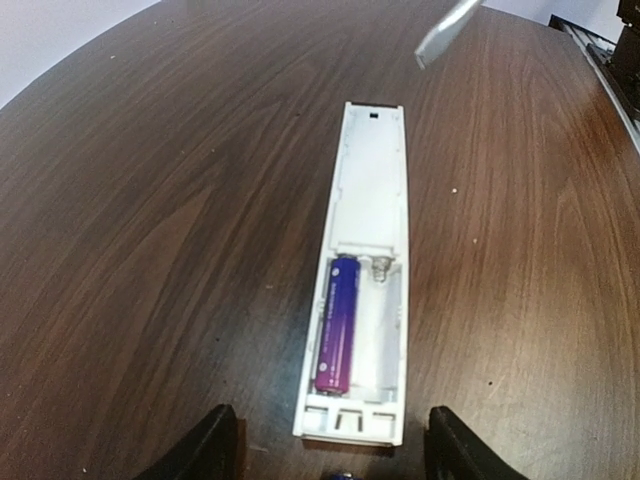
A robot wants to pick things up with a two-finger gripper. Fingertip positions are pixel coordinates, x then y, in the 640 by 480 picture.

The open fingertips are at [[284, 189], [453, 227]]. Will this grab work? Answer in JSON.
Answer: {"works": true}

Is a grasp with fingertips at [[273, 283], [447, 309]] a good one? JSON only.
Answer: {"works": true}

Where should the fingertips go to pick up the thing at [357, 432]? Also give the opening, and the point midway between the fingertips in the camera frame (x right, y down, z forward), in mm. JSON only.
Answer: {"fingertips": [[300, 240], [428, 251]], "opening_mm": 51, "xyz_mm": [14, -2, 132]}

